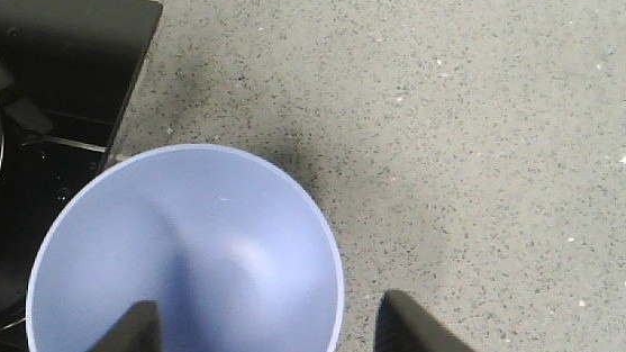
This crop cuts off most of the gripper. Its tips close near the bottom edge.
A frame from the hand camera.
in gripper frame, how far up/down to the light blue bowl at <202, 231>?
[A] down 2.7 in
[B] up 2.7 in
[A] down 2.7 in

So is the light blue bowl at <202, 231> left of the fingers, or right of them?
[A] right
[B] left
[B] left

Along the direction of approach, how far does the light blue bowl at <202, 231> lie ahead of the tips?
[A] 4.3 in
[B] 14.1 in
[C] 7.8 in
[C] 7.8 in

